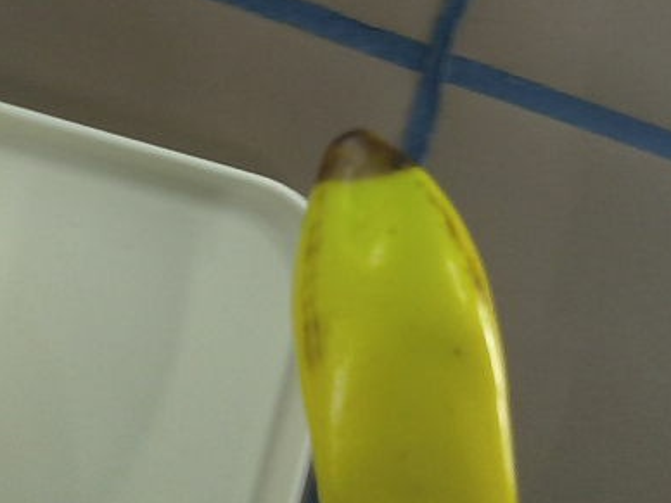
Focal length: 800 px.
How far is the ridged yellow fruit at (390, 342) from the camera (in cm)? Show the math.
True size ~ 3.1 cm
Edge pixels: (298, 352), (498, 332)
Apparent size = sqrt((498 - 298)**2 + (352 - 332)**2) = 201 px
Depth = focal length * true size / apparent size = 800 * 3.1 / 201 = 12.3 cm
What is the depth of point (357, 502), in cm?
11.6
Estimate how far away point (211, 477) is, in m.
0.228
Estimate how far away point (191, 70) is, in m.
0.233
